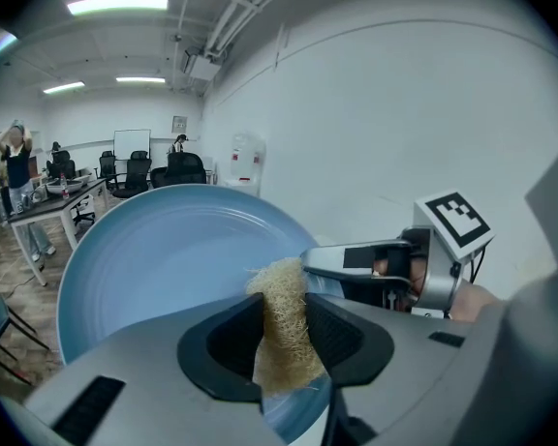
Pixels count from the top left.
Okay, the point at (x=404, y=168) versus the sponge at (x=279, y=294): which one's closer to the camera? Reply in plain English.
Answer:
The nearer one is the sponge at (x=279, y=294).
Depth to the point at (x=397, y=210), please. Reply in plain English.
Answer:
About 0.557 metres.
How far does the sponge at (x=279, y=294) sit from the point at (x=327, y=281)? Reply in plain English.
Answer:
They're about 0.077 metres apart.
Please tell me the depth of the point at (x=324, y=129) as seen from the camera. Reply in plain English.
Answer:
Approximately 0.803 metres.
